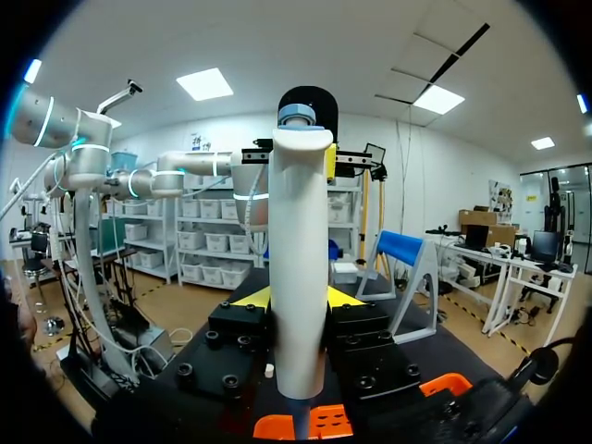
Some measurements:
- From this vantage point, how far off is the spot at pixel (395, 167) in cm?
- 266 centimetres from the camera.
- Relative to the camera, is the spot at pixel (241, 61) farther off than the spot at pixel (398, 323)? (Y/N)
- Y.
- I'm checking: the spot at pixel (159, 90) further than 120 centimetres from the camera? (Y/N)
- Y.
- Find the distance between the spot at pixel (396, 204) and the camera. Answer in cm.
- 266 centimetres.
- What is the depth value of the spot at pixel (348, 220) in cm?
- About 254 centimetres from the camera.
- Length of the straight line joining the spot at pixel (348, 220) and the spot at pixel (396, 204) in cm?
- Around 84 centimetres, point to point.
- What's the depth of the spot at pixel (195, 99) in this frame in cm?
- Estimated at 210 centimetres.
